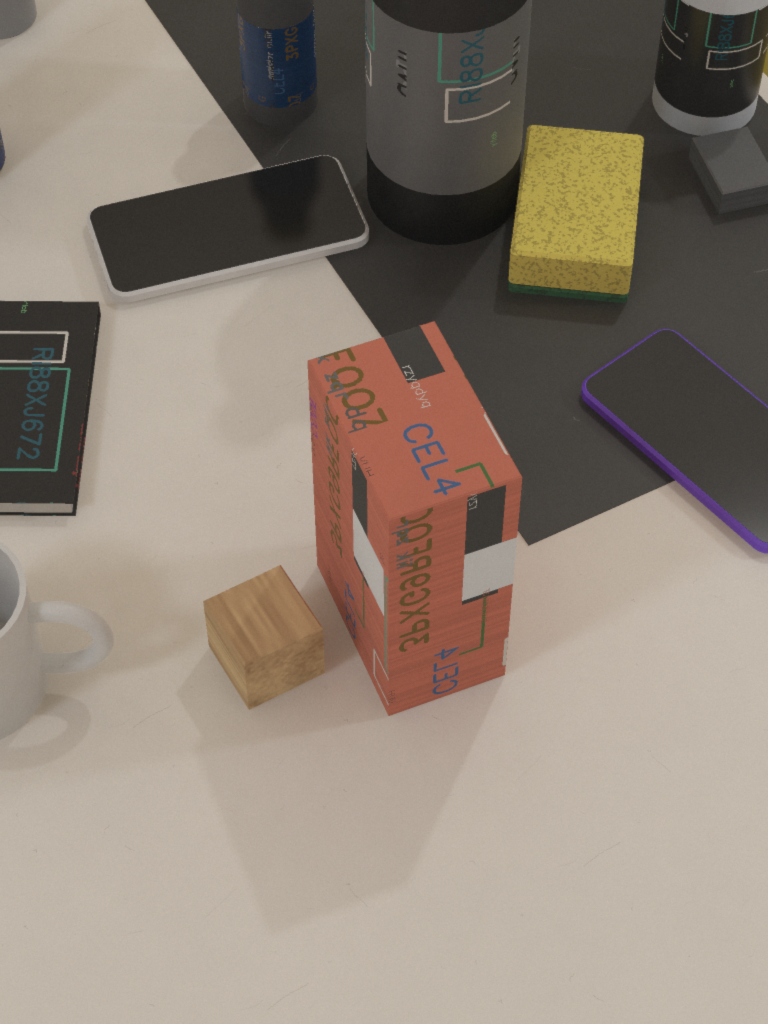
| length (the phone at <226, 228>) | 15.1 centimetres |
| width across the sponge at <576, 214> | 6.6 centimetres |
